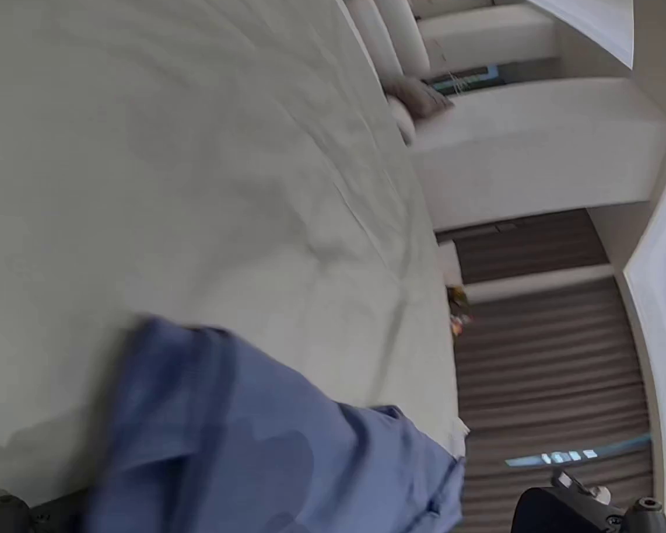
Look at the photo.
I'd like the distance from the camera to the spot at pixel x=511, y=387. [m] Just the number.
2.86
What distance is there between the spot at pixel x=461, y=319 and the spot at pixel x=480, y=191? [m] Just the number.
0.95
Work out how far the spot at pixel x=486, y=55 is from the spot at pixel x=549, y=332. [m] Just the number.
3.12
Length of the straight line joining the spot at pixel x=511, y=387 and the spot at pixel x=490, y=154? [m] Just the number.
2.27
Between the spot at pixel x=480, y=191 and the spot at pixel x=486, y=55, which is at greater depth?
spot at pixel x=486, y=55
